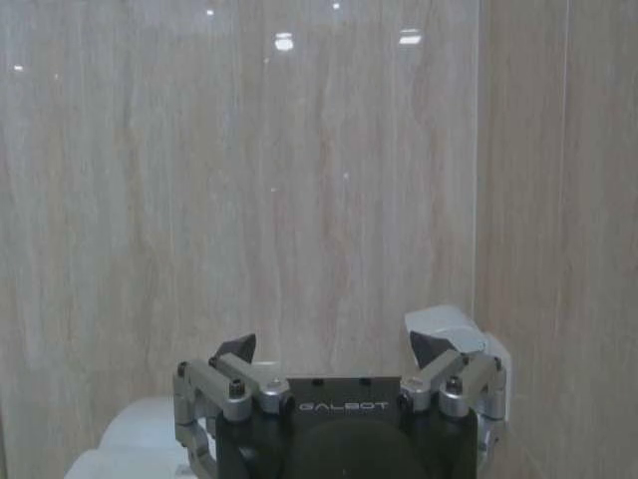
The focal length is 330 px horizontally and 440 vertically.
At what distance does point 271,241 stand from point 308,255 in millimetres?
77

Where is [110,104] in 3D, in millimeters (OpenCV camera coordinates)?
(-440, -217, 670)

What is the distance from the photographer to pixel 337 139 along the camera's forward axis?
0.63 metres

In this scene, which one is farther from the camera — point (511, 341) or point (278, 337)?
point (278, 337)

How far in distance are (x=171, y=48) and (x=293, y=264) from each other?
408 mm

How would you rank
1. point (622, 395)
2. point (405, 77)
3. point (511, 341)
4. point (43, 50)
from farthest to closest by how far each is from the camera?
point (43, 50)
point (405, 77)
point (511, 341)
point (622, 395)

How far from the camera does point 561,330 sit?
1.234 feet

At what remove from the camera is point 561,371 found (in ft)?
1.23

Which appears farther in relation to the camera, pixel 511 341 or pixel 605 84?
pixel 511 341

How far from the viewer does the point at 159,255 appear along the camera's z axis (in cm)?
67.6

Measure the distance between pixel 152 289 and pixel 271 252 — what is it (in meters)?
0.27

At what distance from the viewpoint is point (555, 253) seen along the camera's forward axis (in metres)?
0.39

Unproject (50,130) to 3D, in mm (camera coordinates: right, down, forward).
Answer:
(-579, -181, 687)

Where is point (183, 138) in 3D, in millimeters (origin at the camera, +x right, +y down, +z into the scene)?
(-280, -160, 656)

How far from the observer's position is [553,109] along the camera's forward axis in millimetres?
393

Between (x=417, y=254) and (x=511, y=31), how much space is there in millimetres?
309

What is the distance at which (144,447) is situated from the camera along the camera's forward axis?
49.1 centimetres

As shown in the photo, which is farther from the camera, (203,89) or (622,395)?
(203,89)

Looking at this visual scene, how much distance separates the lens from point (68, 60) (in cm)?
67.8

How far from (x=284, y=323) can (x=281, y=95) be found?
0.34 m

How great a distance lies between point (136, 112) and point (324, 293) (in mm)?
477

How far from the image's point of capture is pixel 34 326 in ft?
2.33

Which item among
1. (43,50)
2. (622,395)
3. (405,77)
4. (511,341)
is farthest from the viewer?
(43,50)
